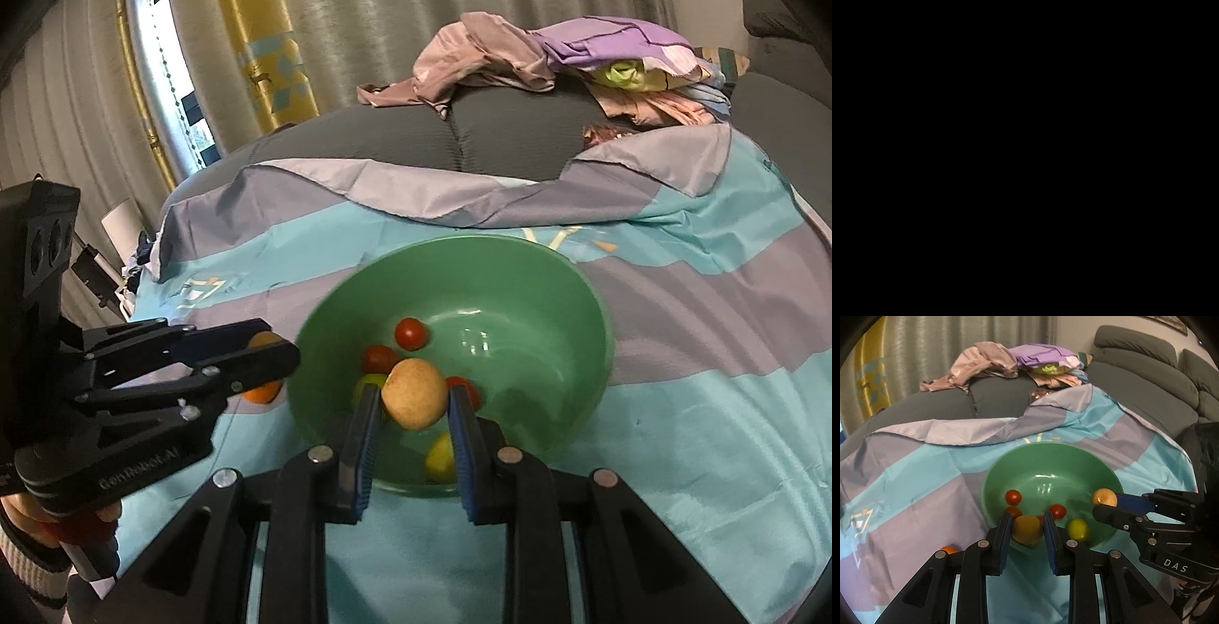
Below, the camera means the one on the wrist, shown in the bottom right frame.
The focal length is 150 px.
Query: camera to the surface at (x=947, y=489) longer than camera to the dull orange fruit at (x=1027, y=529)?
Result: Yes.
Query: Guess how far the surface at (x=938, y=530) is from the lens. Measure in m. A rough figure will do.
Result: About 0.21 m.
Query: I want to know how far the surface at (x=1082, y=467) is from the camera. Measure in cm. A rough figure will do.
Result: About 26 cm.
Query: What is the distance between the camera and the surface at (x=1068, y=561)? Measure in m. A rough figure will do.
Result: About 0.07 m.
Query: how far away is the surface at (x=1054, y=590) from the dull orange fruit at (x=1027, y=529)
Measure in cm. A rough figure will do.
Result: About 12 cm.
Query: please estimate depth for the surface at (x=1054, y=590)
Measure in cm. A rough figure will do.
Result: About 15 cm.
